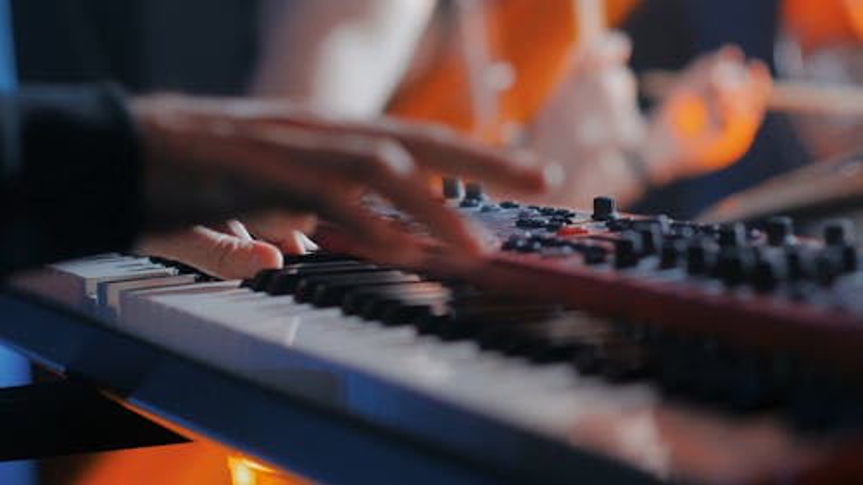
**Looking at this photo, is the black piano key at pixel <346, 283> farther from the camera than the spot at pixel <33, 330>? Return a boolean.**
False

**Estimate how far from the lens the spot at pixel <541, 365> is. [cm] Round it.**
85

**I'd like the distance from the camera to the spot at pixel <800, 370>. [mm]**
789

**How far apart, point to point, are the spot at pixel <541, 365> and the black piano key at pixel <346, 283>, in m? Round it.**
0.20

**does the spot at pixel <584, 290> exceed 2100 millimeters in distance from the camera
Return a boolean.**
False

